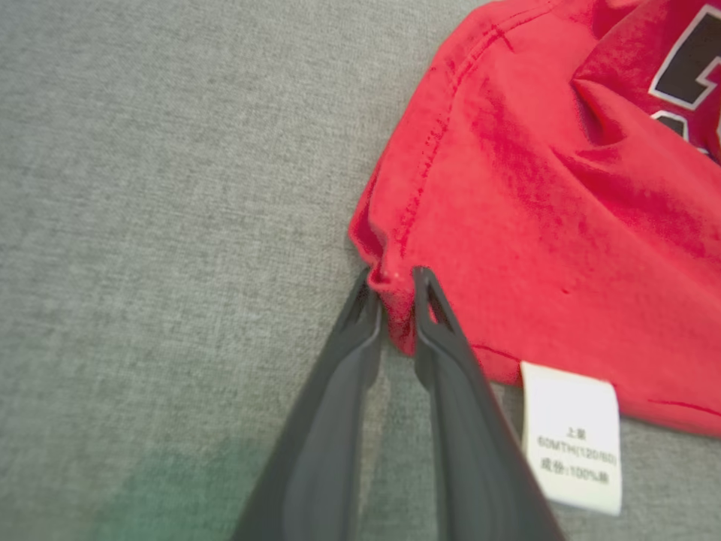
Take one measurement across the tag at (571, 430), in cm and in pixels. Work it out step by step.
Real size ~ 3.3 cm
Edge pixels: (570, 372), (573, 506)
Apparent size = sqrt((573 - 570)**2 + (506 - 372)**2) = 134 px
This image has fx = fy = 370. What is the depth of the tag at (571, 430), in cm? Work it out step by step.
Depth = focal length * real size / apparent size = 370 * 3.3 / 134 = 9.1 cm
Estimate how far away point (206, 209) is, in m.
0.101
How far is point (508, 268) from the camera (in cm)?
11.9
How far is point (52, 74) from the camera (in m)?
0.107
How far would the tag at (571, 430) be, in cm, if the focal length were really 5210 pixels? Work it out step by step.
Depth = focal length * real size / apparent size = 5210 * 3.3 / 134 = 128.3 cm
